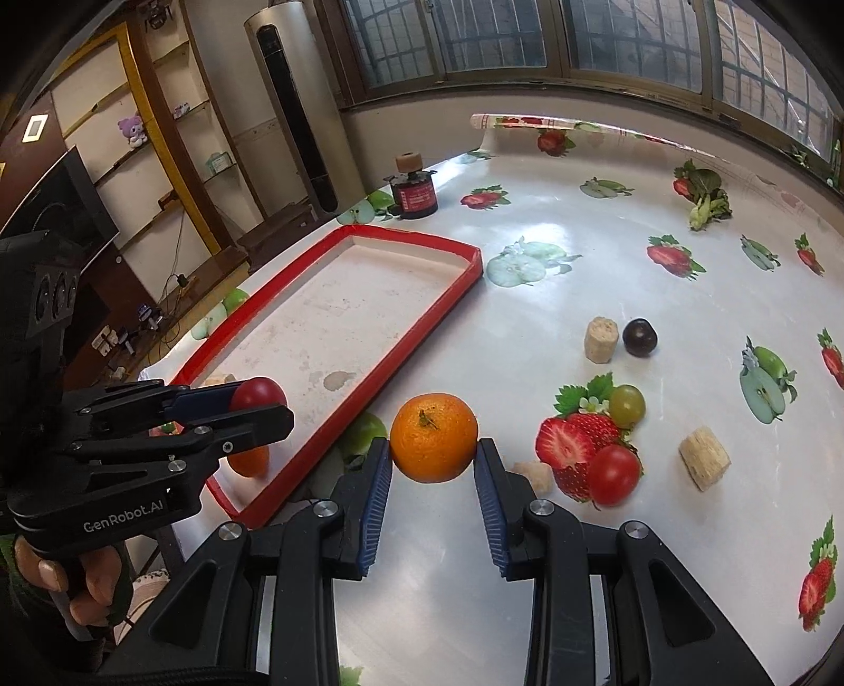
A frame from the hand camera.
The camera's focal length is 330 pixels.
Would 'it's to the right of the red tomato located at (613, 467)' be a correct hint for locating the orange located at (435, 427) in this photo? No.
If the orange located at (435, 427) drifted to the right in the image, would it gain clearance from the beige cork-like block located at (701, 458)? No.
